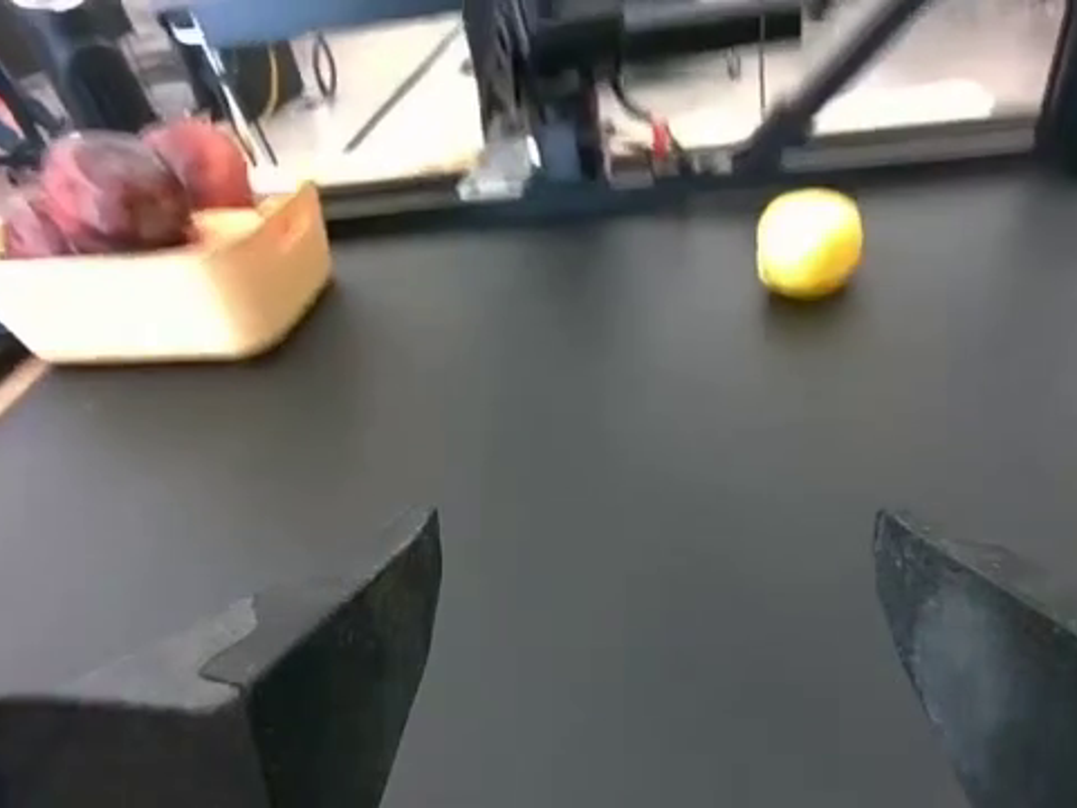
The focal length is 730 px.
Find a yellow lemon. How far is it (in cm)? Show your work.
Location: (808, 225)
Endpoints: (809, 189), (809, 299)
Apparent size = 299 - 189 = 110 px
Physical size: about 6.4 cm
Distance = focal length * physical size / apparent size = 730 * 6.4 / 110 = 42.5 cm
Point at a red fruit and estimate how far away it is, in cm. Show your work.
Location: (117, 198)
Endpoints: (115, 133), (115, 252)
Apparent size = 252 - 133 = 119 px
Physical size: about 6.2 cm
Distance = focal length * physical size / apparent size = 730 * 6.2 / 119 = 38.0 cm
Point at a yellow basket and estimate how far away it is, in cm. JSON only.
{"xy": [207, 301], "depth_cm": 41.0}
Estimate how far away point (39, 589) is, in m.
0.323
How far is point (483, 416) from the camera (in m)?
0.381
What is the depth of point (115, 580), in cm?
32.1
